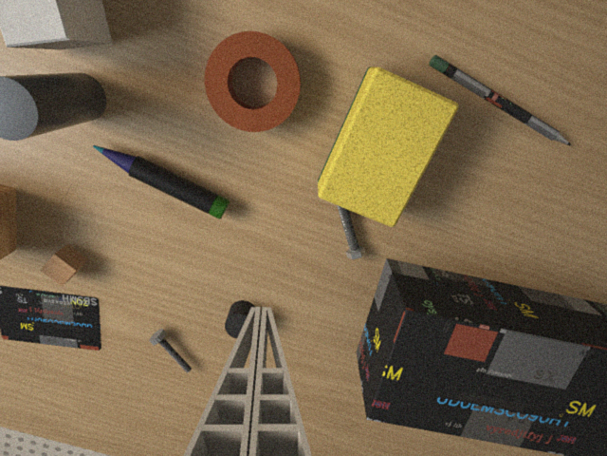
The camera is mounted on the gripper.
depth to the cap at (237, 317):
0.332 metres
the bolt at (350, 235) distance from lens:
0.317 metres
range the cylinder at (47, 103) to the sponge at (384, 145):
0.194 metres
viewer distance to the point at (116, 174):
0.312 metres
